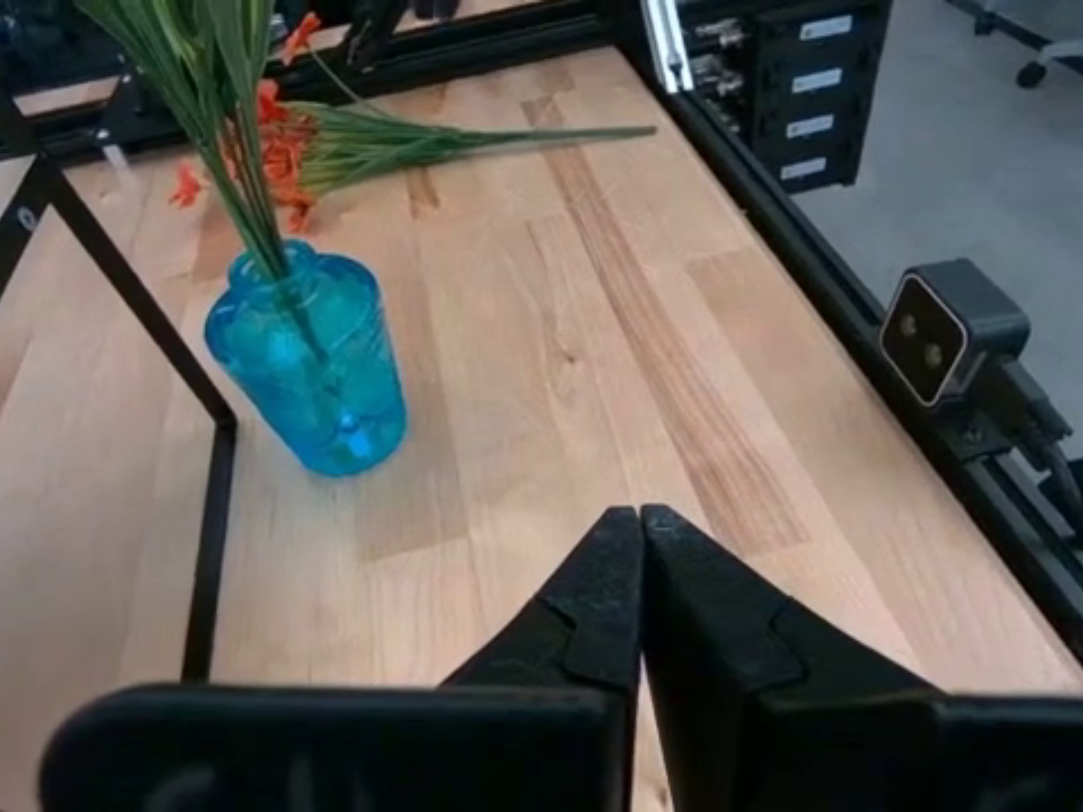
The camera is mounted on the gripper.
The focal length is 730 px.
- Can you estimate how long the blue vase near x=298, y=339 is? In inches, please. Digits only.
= 4.1
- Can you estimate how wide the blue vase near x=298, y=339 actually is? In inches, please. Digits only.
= 2.6
